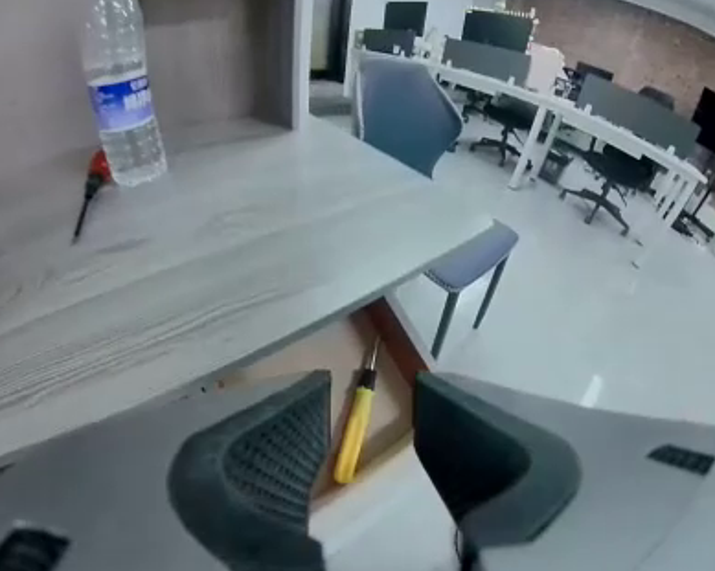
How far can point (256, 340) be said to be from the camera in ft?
0.496

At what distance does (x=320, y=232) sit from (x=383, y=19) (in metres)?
3.887

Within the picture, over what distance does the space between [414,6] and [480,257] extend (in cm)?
301.1

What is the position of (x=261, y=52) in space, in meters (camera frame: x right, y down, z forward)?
(-0.166, -0.382, 0.353)

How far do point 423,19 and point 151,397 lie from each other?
333.6cm

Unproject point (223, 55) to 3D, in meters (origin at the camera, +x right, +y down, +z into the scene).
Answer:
(-0.227, -0.366, 0.337)

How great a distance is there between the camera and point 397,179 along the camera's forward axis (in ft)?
0.979

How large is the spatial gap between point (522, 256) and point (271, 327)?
1625mm

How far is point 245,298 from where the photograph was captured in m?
0.169

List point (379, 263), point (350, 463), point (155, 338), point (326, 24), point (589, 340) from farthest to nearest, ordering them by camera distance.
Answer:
point (326, 24) > point (589, 340) > point (350, 463) > point (379, 263) > point (155, 338)

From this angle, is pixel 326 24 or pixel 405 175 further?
pixel 326 24

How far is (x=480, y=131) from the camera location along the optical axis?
3027 millimetres

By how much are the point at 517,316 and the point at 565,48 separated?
4654 millimetres

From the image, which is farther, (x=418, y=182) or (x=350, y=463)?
(x=418, y=182)

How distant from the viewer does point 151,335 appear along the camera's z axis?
5.62 inches

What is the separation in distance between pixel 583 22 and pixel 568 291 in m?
4.488

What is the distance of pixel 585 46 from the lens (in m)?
2.415

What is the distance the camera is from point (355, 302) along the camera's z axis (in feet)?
0.589

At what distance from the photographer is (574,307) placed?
119.1cm

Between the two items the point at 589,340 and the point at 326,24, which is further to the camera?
the point at 326,24

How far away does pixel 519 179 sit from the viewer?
1.980 m

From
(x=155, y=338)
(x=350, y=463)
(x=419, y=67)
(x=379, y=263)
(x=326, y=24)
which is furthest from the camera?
(x=326, y=24)

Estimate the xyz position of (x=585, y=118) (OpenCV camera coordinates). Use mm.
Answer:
(1521, -1062, 1301)
